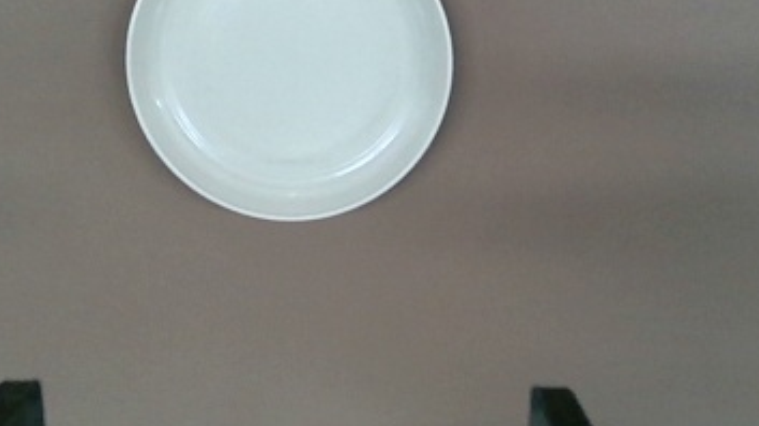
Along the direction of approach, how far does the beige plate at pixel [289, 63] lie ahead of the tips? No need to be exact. 15 inches.
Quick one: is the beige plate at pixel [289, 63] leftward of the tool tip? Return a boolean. True
